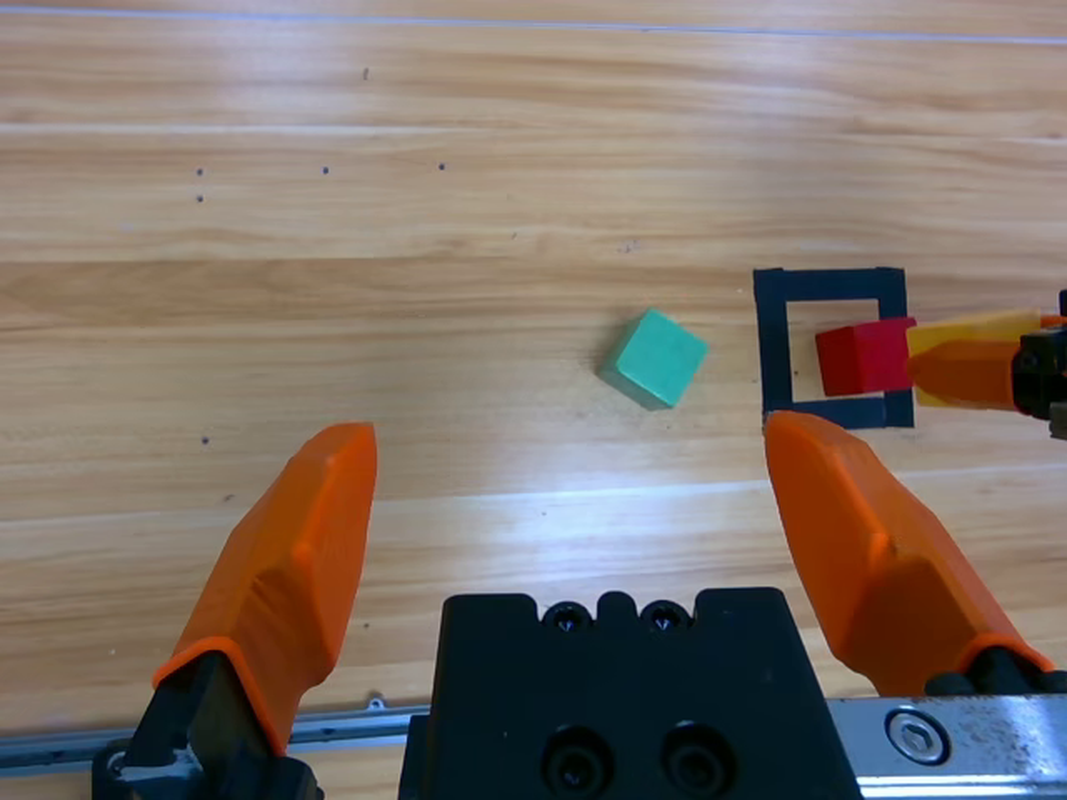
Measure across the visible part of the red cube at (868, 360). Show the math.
Actual span ≈ 3.7 cm
Edges: (864, 324), (872, 390)
Apparent span = √((872 − 864)² + (390 − 324)²) = 66 px
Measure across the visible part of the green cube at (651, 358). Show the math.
Actual span ≈ 4.4 cm
Edges: (621, 339), (689, 384)
Apparent span = √((689 − 621)² + (384 − 339)²) = 82 px
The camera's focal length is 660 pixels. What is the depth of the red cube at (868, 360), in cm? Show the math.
Distance = focal length × actual span ÷ apparent span = 660 × 3.7 ÷ 66 = 37.0 cm
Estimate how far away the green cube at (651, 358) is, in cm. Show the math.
Distance = focal length × actual span ÷ apparent span = 660 × 4.4 ÷ 82 = 35.4 cm
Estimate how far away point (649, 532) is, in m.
0.390
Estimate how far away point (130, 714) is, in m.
0.350
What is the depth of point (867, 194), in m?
0.418
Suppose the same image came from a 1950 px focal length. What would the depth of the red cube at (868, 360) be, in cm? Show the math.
Distance = focal length × actual span ÷ apparent span = 1950 × 3.7 ÷ 66 = 109.3 cm
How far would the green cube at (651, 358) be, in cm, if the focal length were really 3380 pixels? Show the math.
Distance = focal length × actual span ÷ apparent span = 3380 × 4.4 ÷ 82 = 181.4 cm
